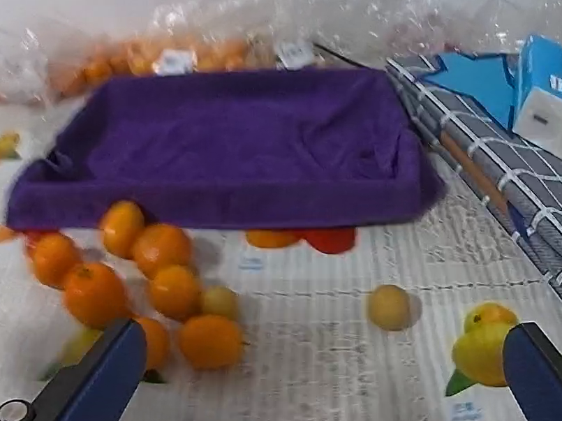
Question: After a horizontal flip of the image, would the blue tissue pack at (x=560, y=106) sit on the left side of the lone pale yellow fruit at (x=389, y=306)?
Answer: yes

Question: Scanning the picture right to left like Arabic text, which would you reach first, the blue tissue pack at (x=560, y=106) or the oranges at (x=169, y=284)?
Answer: the blue tissue pack

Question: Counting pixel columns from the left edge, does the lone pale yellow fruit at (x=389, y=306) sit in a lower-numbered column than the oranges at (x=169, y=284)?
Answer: no

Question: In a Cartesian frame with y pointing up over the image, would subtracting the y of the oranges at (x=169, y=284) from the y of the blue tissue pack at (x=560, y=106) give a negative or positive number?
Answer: positive

